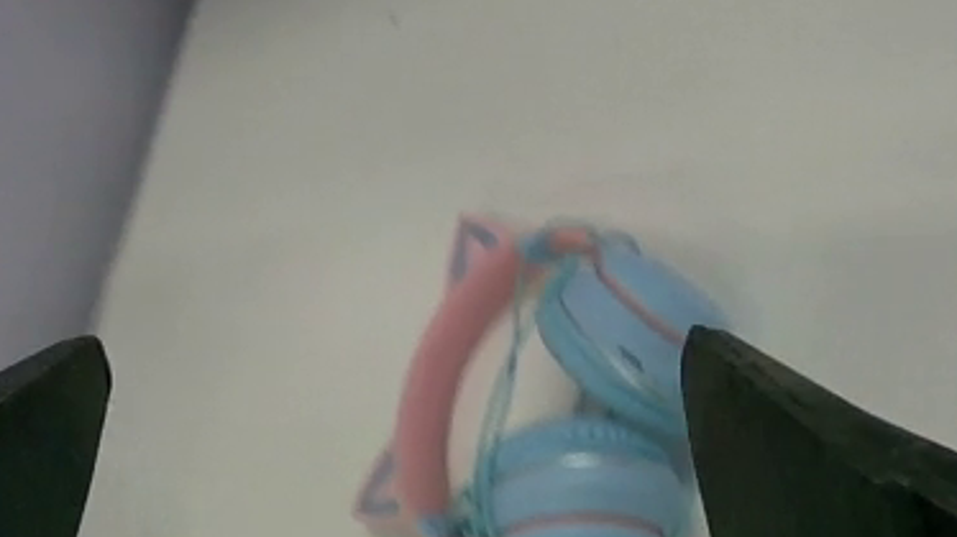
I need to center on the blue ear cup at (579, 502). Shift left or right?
Right.
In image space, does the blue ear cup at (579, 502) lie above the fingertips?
No.
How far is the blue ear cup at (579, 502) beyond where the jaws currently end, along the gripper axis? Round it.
0.09 m.
